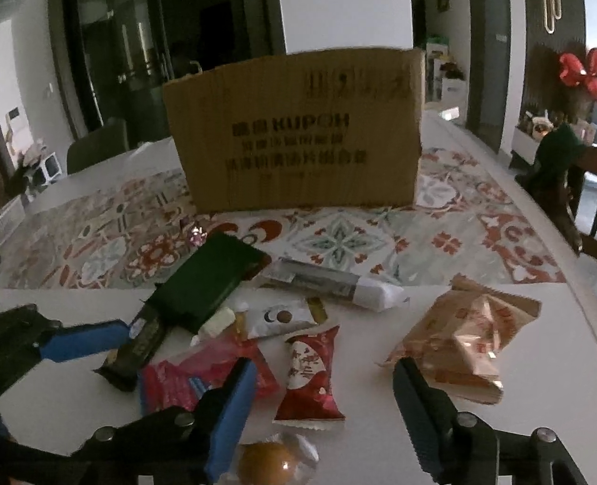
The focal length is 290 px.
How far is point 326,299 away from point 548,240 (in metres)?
0.226

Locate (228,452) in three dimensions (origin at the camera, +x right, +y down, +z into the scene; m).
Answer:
(-0.023, 0.062, 0.069)

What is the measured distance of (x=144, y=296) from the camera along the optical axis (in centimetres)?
22.5

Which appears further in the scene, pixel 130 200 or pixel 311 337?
pixel 130 200

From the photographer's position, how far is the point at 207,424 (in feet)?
0.221

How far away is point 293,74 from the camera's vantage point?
0.673 ft

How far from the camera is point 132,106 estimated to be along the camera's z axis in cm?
152.7

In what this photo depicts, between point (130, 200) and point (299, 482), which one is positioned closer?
point (299, 482)

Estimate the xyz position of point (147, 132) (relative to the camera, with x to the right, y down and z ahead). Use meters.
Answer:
(-1.000, -0.749, 1.645)

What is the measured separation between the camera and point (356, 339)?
16.4 centimetres

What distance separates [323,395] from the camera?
12.3 centimetres

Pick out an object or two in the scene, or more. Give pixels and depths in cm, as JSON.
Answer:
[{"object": "red sachet", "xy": [311, 379], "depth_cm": 12.8}, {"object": "orange foil bag", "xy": [467, 337], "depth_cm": 11.6}, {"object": "long white tube pack", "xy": [335, 285], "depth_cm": 18.2}, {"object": "round wrapped sweet", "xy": [269, 469], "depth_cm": 10.0}]

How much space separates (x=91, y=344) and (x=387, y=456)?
0.168 m

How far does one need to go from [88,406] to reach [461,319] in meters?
0.247

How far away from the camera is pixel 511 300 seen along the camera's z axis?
122 millimetres

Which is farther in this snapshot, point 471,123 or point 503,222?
point 471,123

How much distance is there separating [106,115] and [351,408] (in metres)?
2.204

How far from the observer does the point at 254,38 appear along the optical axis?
1279 millimetres
